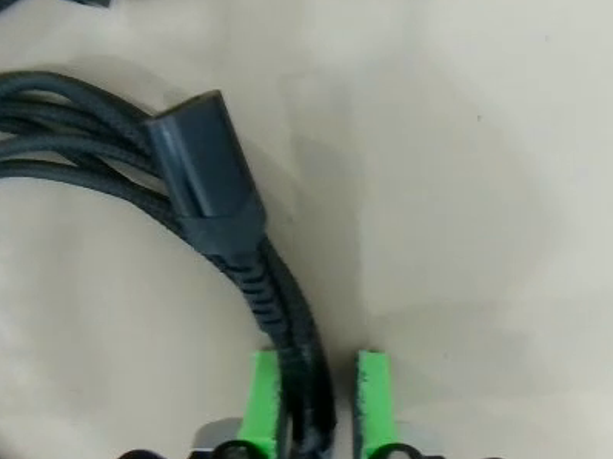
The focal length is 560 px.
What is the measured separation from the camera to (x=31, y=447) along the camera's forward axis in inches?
6.68

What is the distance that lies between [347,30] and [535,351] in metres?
0.103

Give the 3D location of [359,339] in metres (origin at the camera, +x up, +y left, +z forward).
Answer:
(-0.030, -0.014, 0.151)

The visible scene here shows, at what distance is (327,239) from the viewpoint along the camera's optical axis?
141 mm

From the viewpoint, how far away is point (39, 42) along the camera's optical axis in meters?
0.126

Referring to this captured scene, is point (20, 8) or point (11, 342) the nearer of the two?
point (20, 8)

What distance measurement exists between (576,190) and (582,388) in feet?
0.217

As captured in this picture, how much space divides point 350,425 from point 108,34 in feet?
0.415

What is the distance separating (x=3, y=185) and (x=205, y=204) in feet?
0.219

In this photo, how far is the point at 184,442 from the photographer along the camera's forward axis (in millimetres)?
165

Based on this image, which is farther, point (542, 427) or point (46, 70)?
point (542, 427)

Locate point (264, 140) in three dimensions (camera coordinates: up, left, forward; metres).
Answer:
(0.021, 0.010, 0.133)

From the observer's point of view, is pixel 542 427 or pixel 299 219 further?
pixel 542 427

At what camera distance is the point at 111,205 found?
0.140 meters

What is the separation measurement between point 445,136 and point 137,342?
0.100 meters

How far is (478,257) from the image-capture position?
142 millimetres

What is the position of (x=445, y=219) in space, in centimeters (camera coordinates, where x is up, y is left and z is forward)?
(0.3, -3.5, 13.8)

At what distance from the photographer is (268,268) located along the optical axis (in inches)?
5.27

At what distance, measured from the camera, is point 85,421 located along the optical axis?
164 millimetres

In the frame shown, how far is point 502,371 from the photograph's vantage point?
15.4 centimetres

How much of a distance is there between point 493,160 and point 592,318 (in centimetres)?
5.8
